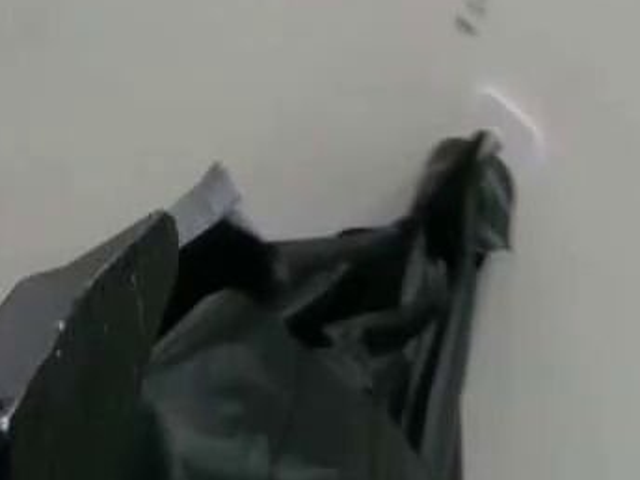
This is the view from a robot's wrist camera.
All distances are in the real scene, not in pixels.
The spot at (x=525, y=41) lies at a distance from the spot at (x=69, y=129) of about 32.6 centimetres.
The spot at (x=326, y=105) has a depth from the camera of 41.6 centimetres.
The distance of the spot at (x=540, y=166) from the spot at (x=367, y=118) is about 11.8 centimetres.
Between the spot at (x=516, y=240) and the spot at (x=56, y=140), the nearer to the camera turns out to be the spot at (x=516, y=240).
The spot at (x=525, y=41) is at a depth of 39.6 centimetres.
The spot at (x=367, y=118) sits 40.9 centimetres from the camera.
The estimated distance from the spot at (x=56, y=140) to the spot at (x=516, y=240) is 32.8 centimetres.
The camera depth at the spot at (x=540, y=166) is 38.4 centimetres.
